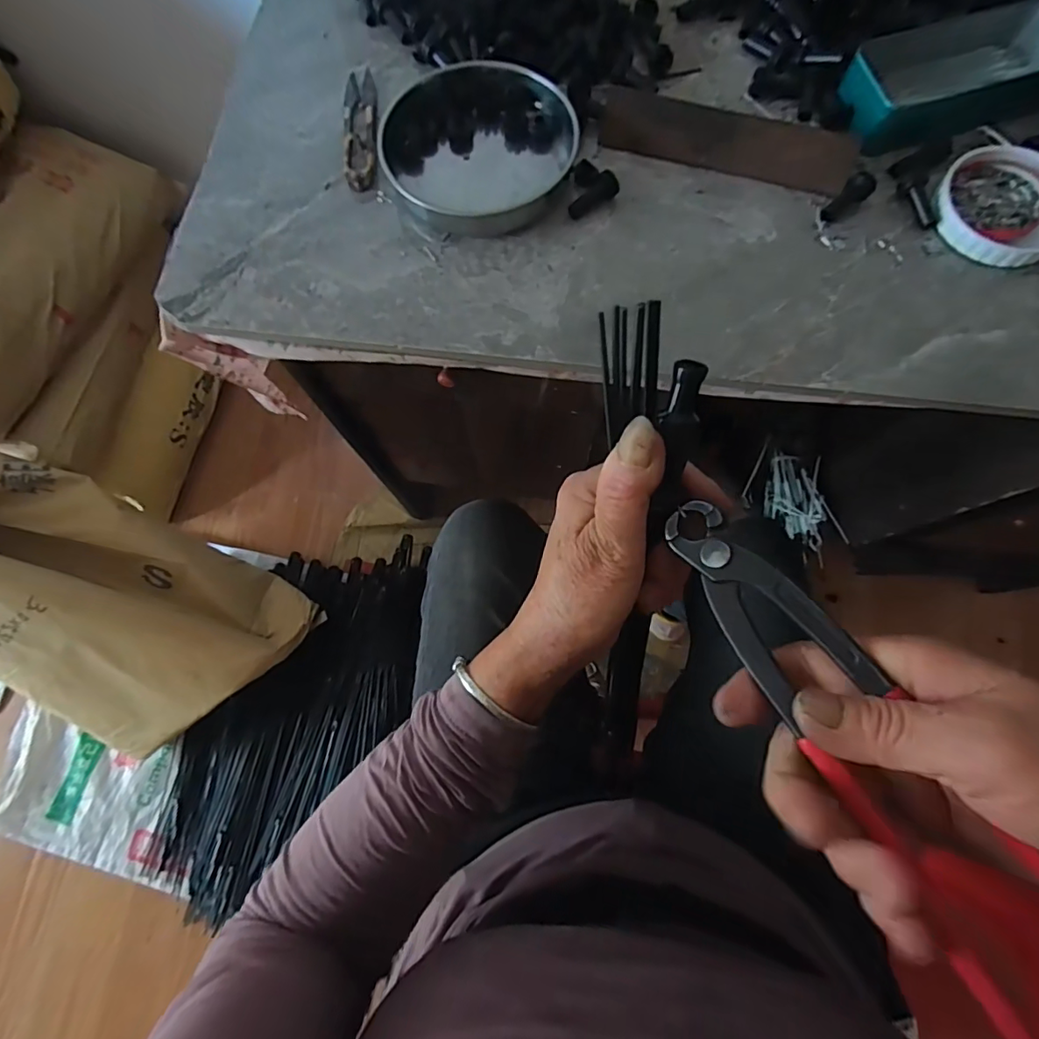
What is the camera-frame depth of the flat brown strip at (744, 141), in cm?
38.5
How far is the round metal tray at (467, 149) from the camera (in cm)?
38.7
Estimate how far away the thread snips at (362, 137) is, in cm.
41.2
